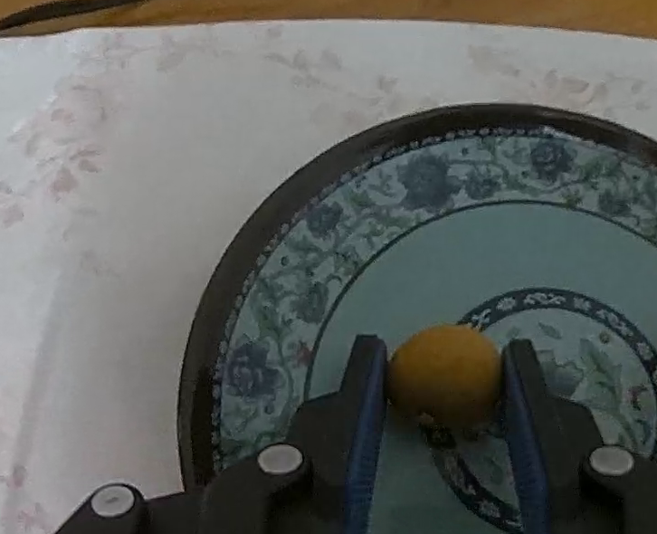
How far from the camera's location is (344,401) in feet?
0.331

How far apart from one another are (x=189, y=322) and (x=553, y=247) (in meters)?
0.103

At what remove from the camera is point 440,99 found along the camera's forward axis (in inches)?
7.46

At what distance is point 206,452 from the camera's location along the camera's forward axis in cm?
11.3

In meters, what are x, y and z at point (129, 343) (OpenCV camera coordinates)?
(-0.054, 0.021, 0.144)

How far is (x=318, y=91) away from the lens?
0.193 meters

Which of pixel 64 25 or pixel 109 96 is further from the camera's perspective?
pixel 64 25

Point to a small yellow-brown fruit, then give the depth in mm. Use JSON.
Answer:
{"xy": [443, 373], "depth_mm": 110}

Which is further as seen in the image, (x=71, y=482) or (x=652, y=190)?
(x=652, y=190)

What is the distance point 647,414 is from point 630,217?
0.062m

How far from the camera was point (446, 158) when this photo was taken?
0.157m

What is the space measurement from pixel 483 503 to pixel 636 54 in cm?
19.9

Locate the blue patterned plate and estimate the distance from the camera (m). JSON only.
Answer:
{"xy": [317, 226], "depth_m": 0.145}

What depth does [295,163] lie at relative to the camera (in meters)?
0.175

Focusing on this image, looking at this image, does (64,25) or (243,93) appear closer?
(243,93)

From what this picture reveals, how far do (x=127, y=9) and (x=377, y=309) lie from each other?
0.621 feet

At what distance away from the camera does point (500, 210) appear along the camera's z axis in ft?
0.506

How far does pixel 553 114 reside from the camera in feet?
0.513

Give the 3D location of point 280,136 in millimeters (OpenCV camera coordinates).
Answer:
(-17, -43, 182)
